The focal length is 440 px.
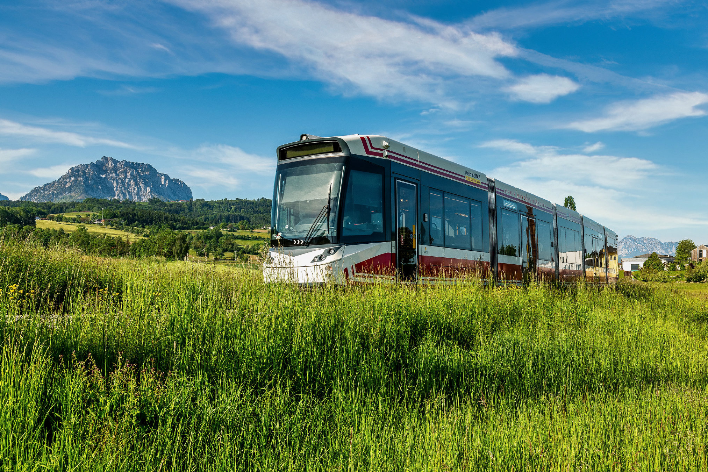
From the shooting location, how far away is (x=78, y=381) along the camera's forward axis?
146 inches

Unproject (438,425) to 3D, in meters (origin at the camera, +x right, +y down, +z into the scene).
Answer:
(0.74, 1.65, 3.89)

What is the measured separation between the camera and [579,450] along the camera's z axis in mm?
3402

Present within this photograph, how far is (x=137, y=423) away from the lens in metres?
3.53

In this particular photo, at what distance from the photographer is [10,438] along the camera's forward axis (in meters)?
2.95

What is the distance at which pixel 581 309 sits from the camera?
9.60m

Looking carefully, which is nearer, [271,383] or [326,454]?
[326,454]

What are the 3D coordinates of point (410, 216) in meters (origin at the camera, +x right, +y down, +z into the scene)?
(1.36, -0.47, 10.47)

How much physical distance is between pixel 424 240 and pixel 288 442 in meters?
7.61

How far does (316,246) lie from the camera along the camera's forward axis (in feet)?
30.4

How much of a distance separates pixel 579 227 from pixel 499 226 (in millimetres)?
9602

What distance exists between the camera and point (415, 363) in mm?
5536

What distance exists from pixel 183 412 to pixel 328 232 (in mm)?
5742

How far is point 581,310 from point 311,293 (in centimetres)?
611

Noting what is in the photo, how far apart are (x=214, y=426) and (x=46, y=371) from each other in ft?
4.80

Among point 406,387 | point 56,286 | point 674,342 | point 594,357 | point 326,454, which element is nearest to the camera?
point 326,454

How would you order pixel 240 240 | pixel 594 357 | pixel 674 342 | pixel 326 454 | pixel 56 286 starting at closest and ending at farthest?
pixel 326 454, pixel 594 357, pixel 674 342, pixel 56 286, pixel 240 240

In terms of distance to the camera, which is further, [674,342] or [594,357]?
[674,342]

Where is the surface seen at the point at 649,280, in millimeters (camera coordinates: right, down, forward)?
(48182, 7194, 70820)

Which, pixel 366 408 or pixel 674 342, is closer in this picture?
pixel 366 408

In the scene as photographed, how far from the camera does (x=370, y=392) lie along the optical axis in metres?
4.67

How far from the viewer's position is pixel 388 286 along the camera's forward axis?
27.9ft

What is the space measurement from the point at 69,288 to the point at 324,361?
22.1 ft
